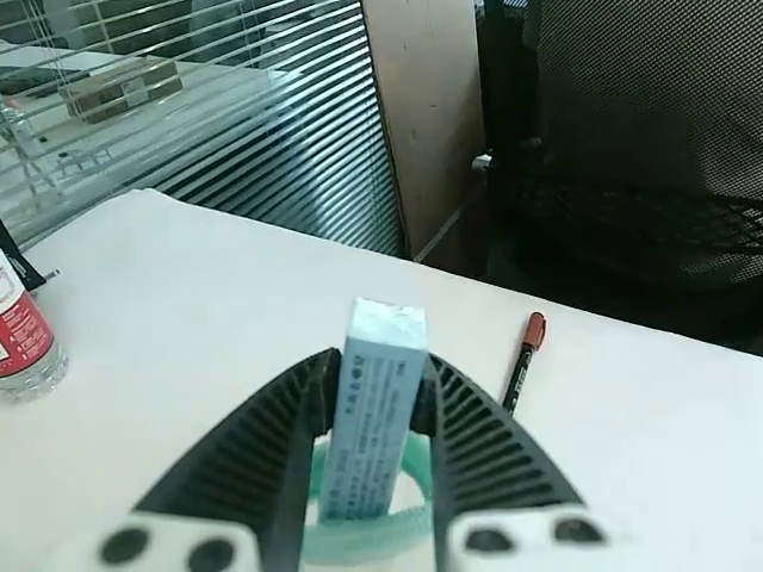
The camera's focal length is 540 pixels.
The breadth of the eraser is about 17 mm.
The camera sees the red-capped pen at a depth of 421 mm.
